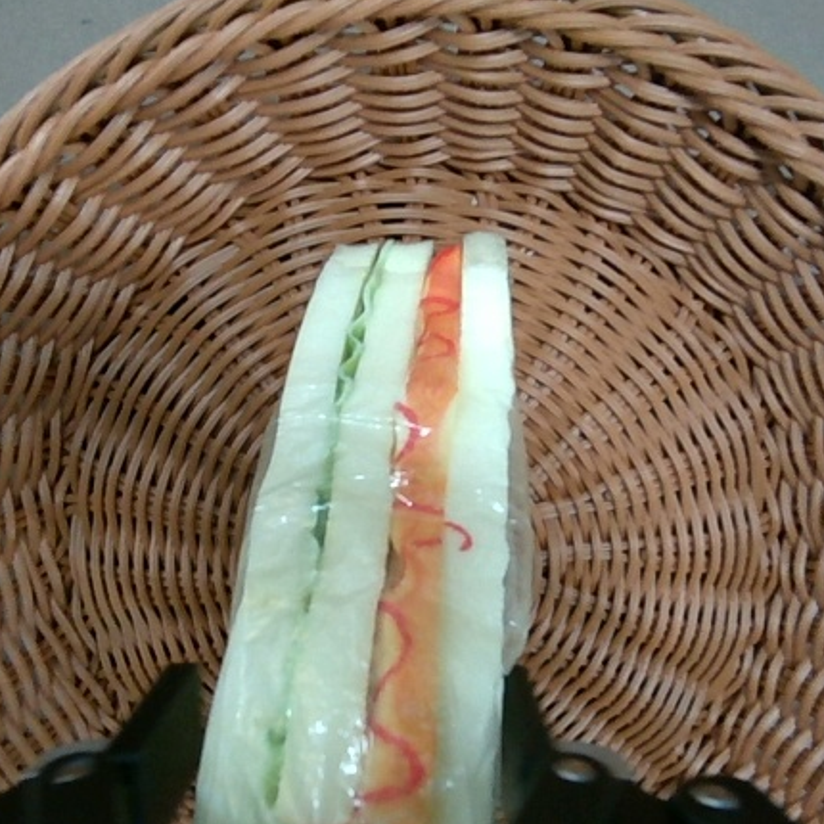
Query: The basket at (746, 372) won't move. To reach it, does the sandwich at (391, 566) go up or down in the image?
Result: up
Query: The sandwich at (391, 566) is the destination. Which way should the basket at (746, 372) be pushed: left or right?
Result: left
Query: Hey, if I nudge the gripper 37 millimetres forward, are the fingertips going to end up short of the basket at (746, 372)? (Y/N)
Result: Y
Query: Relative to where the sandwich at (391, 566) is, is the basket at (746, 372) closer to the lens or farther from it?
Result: farther
